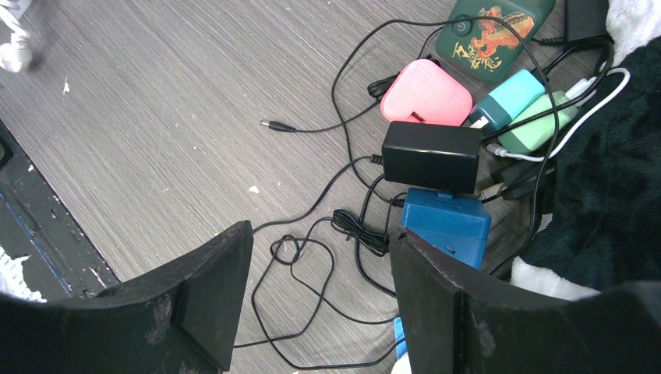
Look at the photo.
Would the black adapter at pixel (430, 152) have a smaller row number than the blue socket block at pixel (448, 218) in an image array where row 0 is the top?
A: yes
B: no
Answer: A
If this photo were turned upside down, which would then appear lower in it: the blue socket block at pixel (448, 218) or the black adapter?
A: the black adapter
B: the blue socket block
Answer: A
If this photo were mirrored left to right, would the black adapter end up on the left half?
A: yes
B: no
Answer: A
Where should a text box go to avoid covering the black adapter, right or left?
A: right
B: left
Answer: B
